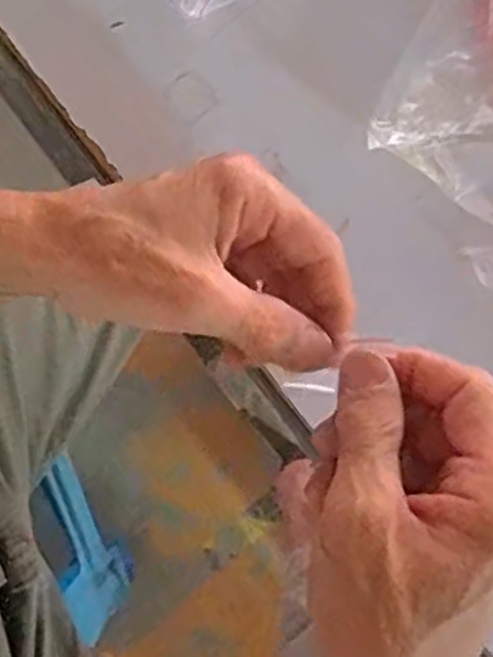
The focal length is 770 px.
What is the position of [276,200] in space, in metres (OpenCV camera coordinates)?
(0.011, -0.049, 0.294)

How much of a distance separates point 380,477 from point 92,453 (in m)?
0.870

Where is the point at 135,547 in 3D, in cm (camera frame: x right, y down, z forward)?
(-16.1, 30.5, 113.1)

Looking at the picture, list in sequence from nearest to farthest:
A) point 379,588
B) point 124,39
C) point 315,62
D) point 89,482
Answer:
1. point 379,588
2. point 315,62
3. point 124,39
4. point 89,482

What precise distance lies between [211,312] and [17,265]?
0.255ft

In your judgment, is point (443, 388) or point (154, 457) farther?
point (154, 457)

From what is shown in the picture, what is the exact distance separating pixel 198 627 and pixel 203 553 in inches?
4.24

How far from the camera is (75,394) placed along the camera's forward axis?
588 millimetres

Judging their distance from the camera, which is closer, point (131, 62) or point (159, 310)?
point (159, 310)

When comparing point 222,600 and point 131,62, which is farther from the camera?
point 222,600

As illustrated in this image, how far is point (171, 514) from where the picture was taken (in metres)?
1.135

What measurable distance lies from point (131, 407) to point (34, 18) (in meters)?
0.689

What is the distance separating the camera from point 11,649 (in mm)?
472

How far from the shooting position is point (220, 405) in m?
1.119

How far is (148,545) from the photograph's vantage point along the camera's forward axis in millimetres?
1134

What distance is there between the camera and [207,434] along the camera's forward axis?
1124mm

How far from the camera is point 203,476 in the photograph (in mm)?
1134

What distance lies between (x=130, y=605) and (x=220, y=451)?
24.7cm

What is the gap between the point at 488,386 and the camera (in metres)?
0.288

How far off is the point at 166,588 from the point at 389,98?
0.914 metres

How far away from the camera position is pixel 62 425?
585 mm

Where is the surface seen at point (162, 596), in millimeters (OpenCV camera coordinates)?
(-123, 372, 1137)

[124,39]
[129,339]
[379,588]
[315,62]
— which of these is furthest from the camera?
[129,339]
